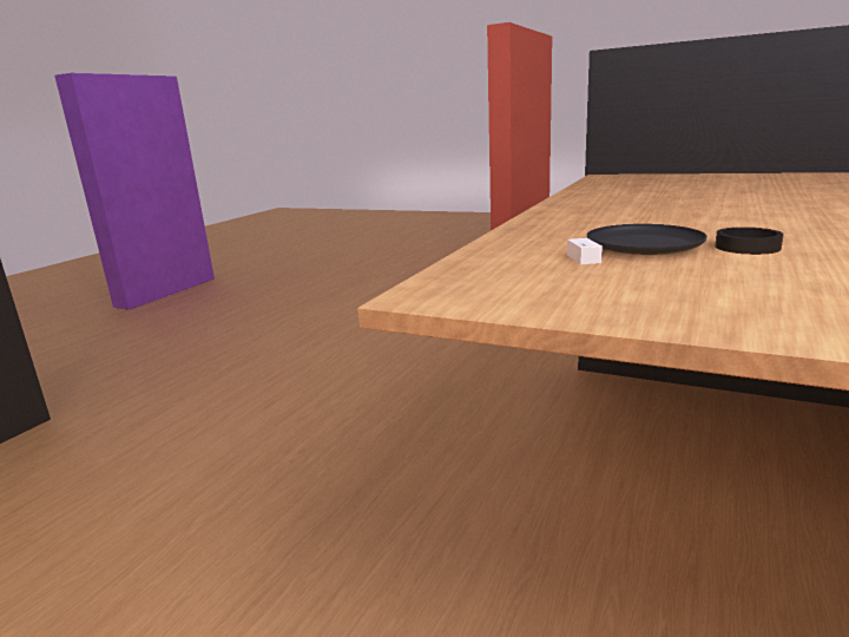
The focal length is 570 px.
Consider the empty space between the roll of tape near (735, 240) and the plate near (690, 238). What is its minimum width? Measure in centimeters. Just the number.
1.5
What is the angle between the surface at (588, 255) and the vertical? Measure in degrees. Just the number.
0
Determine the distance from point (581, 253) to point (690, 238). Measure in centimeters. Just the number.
22.9
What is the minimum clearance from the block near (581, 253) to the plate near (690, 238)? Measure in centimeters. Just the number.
1.3
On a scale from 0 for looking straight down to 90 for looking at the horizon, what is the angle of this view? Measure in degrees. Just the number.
70
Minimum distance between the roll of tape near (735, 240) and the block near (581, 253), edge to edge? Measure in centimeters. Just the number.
20.2
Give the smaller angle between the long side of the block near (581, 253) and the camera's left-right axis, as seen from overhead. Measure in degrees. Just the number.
84
